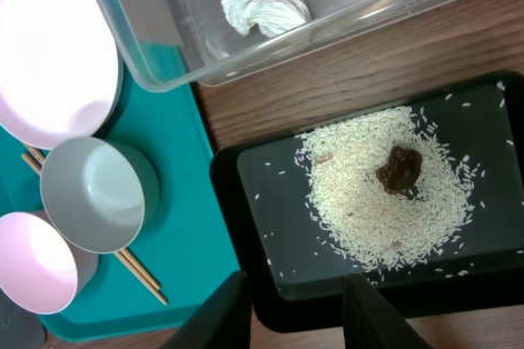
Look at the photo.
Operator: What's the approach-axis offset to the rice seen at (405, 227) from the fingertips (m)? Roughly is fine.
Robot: ~0.21 metres
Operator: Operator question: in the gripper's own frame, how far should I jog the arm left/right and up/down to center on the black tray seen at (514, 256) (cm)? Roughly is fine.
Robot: right: 19 centimetres, down: 14 centimetres
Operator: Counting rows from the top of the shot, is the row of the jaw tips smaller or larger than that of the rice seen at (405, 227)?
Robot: larger
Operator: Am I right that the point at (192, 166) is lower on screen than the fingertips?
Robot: nope
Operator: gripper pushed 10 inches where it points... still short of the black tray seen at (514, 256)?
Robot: nope
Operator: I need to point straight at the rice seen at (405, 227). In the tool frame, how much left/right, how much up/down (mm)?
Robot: right: 101 millimetres, down: 124 millimetres
